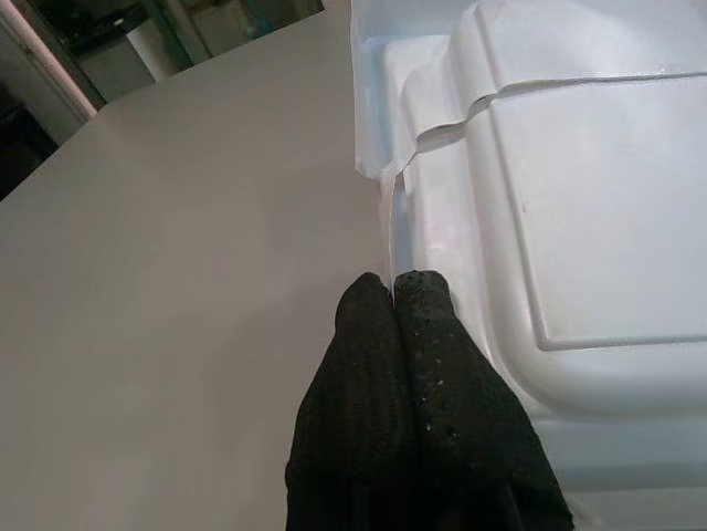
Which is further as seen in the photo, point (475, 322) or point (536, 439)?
point (475, 322)

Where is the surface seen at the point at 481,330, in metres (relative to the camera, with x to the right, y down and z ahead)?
(0.025, 0.013, 0.089)

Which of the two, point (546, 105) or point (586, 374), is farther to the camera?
point (546, 105)

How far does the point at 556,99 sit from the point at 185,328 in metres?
0.18

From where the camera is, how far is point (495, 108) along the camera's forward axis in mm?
112

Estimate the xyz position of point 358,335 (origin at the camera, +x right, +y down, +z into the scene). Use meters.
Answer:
(0.000, 0.011, 0.071)

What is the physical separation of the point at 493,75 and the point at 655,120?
0.129ft

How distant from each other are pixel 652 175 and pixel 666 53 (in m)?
0.04

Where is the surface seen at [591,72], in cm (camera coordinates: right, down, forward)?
(5.9, -4.9, 11.1)

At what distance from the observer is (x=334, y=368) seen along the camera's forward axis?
0.07m

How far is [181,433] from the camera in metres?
0.17

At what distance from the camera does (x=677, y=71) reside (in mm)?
109

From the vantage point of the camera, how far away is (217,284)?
23.0cm

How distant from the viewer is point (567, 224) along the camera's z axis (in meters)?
0.09

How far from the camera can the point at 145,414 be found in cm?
18.6

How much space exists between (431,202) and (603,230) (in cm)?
4.0

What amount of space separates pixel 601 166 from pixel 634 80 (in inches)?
1.17

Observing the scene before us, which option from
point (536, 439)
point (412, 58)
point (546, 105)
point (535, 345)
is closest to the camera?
point (536, 439)

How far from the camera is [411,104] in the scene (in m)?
0.13

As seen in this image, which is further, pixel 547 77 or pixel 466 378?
pixel 547 77

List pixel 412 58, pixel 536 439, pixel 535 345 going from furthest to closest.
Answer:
1. pixel 412 58
2. pixel 535 345
3. pixel 536 439

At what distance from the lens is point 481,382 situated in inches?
2.50
